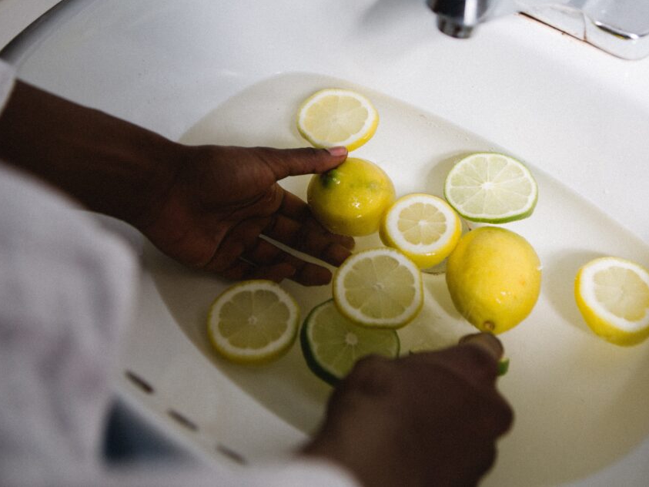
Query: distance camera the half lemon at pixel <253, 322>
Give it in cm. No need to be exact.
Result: I'd estimate 50 cm.
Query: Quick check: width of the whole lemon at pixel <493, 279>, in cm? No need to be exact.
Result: Something like 6 cm.
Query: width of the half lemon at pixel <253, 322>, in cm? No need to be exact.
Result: It's about 6 cm across.
